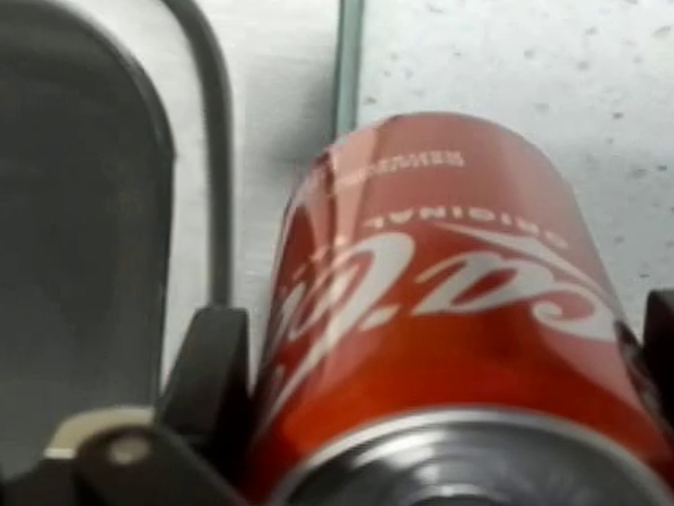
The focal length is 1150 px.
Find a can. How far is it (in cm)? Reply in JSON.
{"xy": [462, 445], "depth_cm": 13.0}
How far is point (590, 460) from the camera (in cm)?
13.0
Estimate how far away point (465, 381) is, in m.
0.133
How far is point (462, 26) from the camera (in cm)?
29.8
